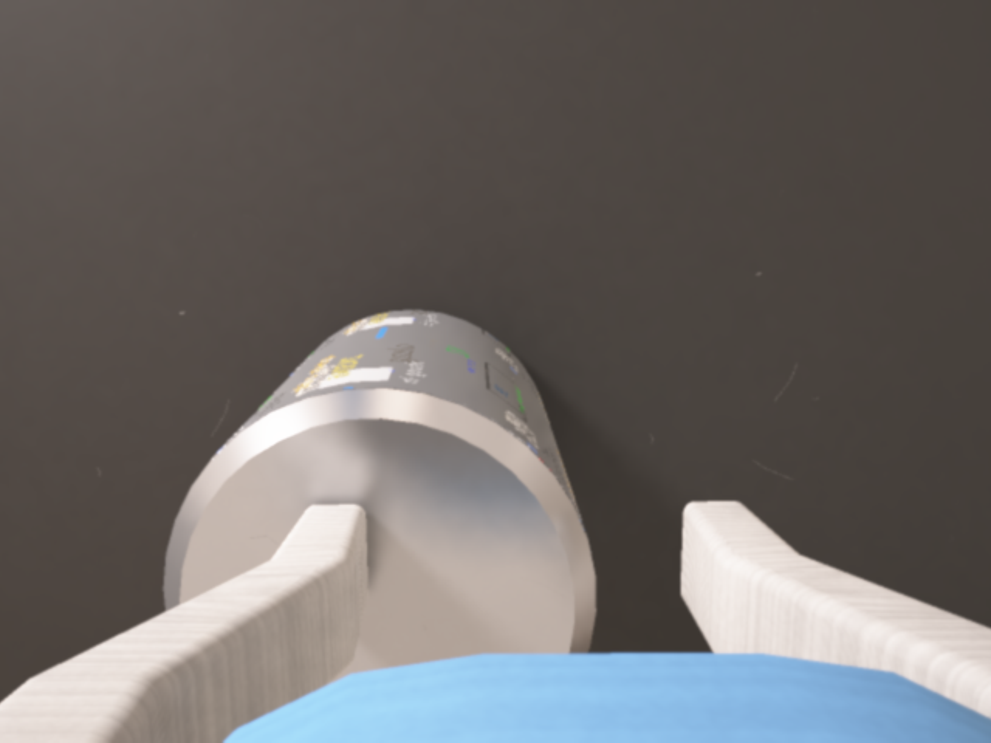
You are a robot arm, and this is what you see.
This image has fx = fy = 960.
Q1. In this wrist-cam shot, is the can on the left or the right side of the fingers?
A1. Left.

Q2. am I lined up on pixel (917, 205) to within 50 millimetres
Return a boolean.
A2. False

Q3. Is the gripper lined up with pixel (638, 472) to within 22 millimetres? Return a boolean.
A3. False

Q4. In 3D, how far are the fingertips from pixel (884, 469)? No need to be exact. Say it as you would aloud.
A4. One hundred fifty-four millimetres.

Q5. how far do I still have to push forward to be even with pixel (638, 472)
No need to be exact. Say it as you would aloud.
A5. One hundred ten millimetres.

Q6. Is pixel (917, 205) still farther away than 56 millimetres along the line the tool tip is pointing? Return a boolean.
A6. True

